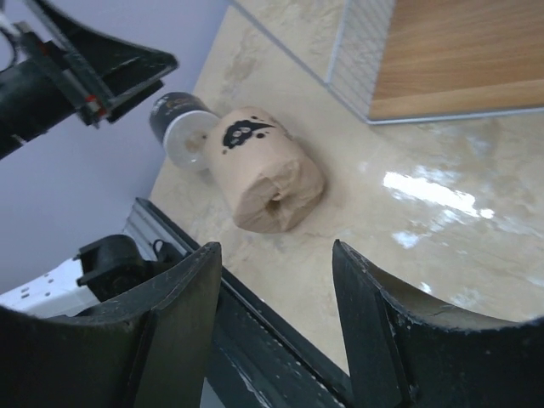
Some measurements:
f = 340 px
1. Give the 3D distance separating the point at (x=311, y=350) and the point at (x=117, y=314). Report lengths in inches.
Around 12.3 inches.
2. Straight-line distance, the point at (x=504, y=68) to the point at (x=303, y=80), in inches?
Around 9.9 inches.
3. Can you tell how much farther the camera is from the point at (x=184, y=150) than from the point at (x=270, y=272), in inches?
Around 3.7 inches.
4. Which one is less deep in the scene, the point at (x=311, y=350) or the point at (x=303, y=80)?
The point at (x=311, y=350).
